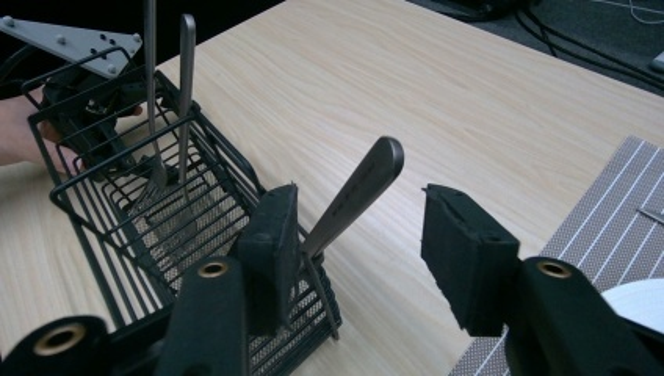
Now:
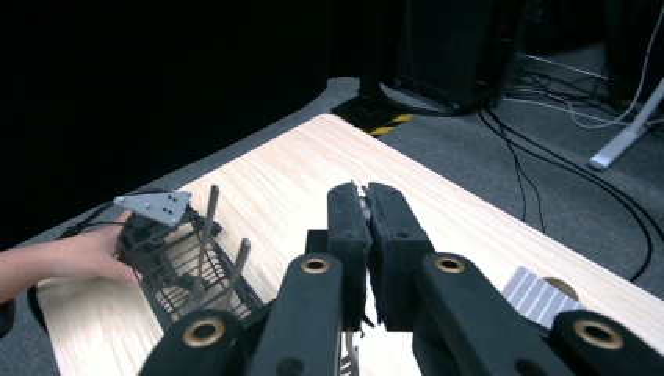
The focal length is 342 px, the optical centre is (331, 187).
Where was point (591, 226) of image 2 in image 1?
hidden
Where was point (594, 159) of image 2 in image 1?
[659, 58]
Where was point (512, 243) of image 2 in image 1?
[612, 108]
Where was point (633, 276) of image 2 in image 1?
out of view
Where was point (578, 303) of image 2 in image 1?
out of view
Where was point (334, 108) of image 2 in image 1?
hidden
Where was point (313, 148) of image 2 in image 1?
[322, 14]
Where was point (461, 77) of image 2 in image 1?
out of view
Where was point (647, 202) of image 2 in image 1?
out of view
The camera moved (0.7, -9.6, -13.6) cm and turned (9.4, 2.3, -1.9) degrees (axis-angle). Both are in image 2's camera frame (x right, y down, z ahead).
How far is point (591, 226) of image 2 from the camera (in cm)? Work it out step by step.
Same point in image 1: hidden, so can't triangulate
Depth by eye ≈ 125.7 cm
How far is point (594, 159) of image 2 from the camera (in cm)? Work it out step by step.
Same point in image 1: (659, 58)
Lens distortion: small
With the camera's turn undone = (659, 58) rotated by (-9.4, -2.3, 1.9) degrees = (623, 132)
Parallax in x = 623 − 594 = 29 px
Pixels from centre = 623 − 331 = 292 px
Depth = (focal length × move right − pixels from centre × move ahead) ÷ parallax = (342 × 0.7 − 292 × (-13.6)) ÷ 29 = (239.4 − (-3971.2)) ÷ 29 = 4210.6 ÷ 29 = 145.2 cm
